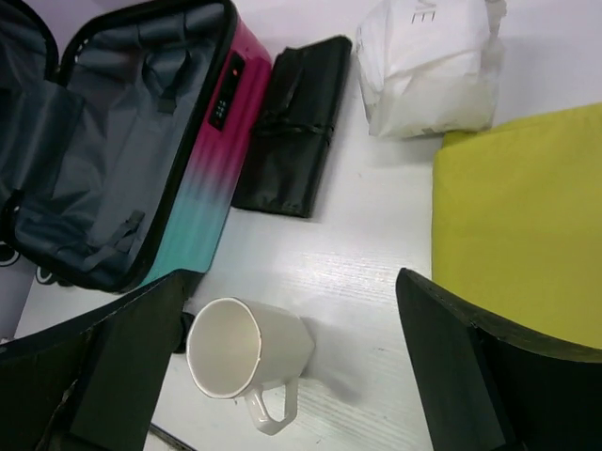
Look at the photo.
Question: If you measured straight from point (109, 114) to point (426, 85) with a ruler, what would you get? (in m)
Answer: approx. 0.61 m

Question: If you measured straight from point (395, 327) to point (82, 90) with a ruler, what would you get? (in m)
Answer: approx. 0.67 m

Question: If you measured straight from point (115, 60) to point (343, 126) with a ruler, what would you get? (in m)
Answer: approx. 0.49 m

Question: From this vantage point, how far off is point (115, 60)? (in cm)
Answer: approx. 68 cm

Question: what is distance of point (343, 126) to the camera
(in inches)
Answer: approx. 18 in

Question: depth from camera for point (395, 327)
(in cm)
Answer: approx. 36 cm

